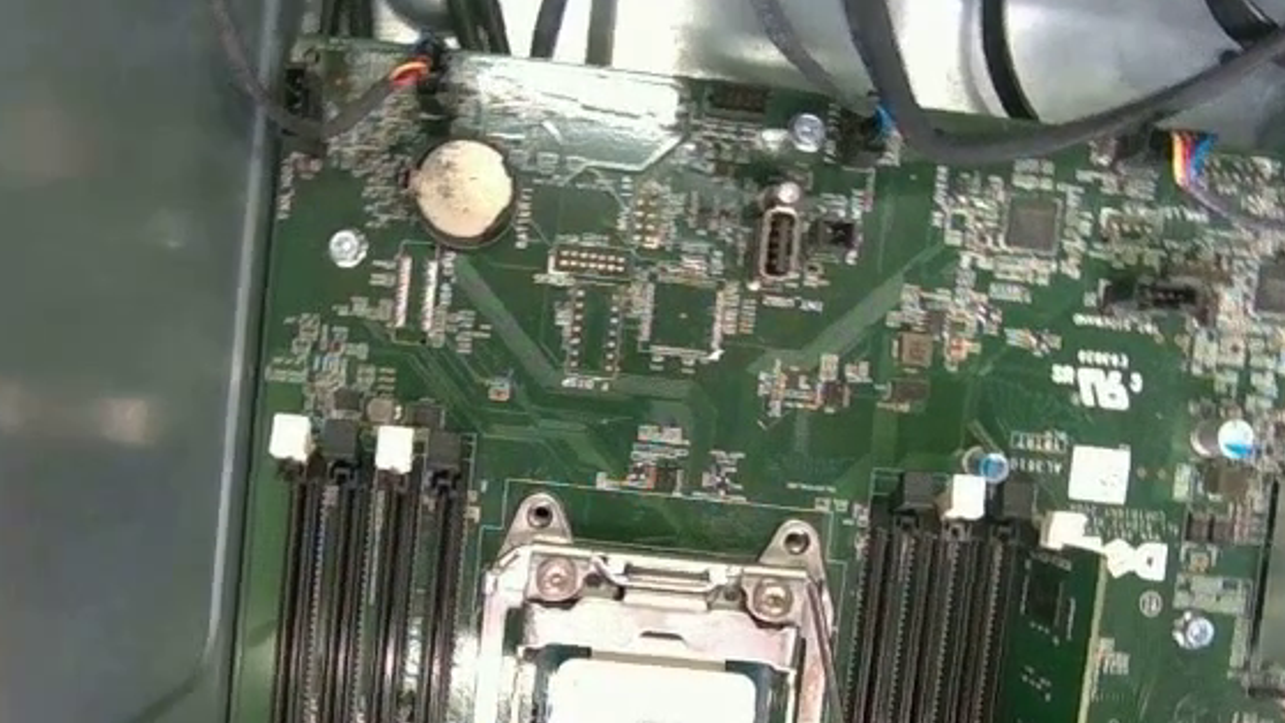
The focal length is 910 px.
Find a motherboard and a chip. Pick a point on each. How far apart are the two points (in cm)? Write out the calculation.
Motherboard: at (668, 387), depth: about 19.9 cm
Chip: at (1283, 275), depth: about 20.3 cm
Gap in the image plane: about 14.1 cm
Depth gap = 20.3 - 19.9 = 0.4 cm
Distance = sqrt(gap in the image plane^2 + depth gap^2) = sqrt(14.1^2 + 0.4^2) = 14.1 cm
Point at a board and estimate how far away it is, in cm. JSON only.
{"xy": [611, 355], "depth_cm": 19.8}
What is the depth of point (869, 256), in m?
0.200
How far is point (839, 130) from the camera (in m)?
0.198
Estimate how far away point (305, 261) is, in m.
0.195
